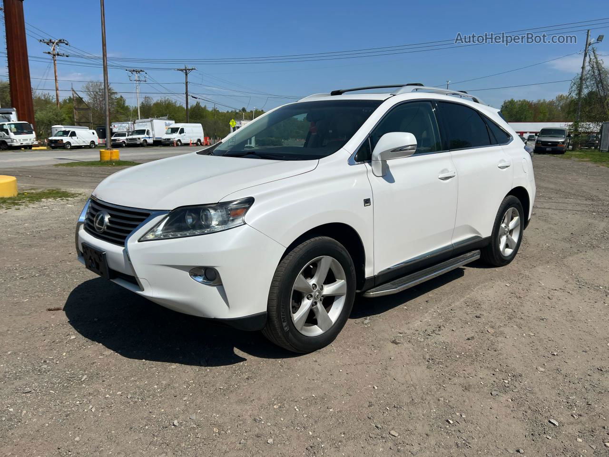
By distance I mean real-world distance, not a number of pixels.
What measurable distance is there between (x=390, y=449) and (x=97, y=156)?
30.0 m

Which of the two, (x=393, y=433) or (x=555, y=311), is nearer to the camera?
(x=393, y=433)

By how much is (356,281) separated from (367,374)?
0.74 meters

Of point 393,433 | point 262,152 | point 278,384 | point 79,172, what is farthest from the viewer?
point 79,172

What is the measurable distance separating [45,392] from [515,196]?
15.7 ft

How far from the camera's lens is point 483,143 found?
4.82 m

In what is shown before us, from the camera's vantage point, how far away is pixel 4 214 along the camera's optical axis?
26.2 feet

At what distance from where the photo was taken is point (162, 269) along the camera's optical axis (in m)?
2.81

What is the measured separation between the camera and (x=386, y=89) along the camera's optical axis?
445 cm

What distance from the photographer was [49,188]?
1187 centimetres

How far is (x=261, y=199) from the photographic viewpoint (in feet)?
9.39

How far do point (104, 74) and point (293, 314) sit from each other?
75.8 ft

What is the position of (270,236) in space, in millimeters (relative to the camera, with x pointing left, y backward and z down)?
(199, -2832, 47)

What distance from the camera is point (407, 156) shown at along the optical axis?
3.77 metres

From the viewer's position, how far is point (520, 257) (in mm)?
5820

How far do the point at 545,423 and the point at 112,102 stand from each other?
3405 inches

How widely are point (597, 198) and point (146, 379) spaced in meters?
10.8

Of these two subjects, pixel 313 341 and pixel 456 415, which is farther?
pixel 313 341

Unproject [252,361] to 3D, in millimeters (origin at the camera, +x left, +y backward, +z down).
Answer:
(357, -3260, 910)

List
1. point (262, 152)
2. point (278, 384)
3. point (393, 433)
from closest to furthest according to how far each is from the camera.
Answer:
point (393, 433) → point (278, 384) → point (262, 152)

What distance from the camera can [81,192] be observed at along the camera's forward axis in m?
11.3

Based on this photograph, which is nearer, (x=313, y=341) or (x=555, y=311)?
(x=313, y=341)

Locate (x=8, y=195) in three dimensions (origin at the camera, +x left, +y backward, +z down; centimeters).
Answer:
(611, -984, -67)
